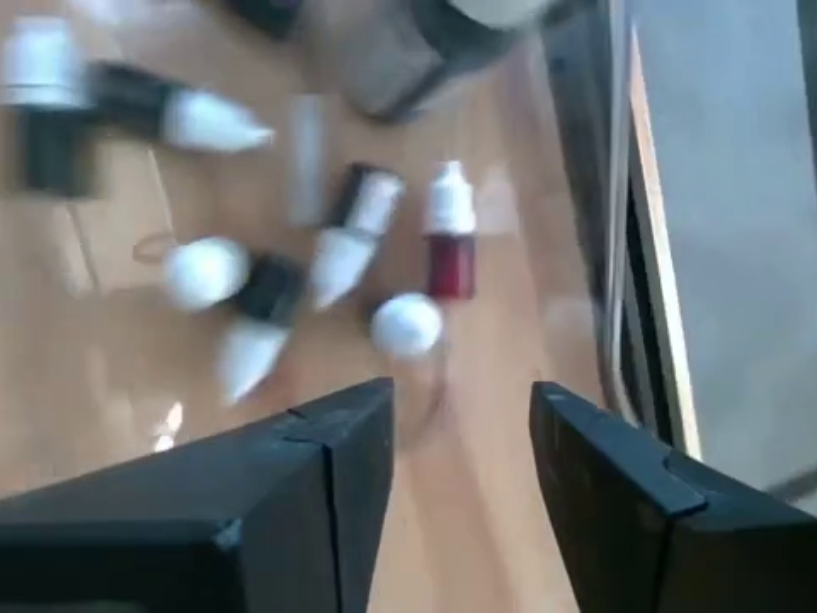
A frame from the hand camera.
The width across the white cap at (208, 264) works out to 18 mm.
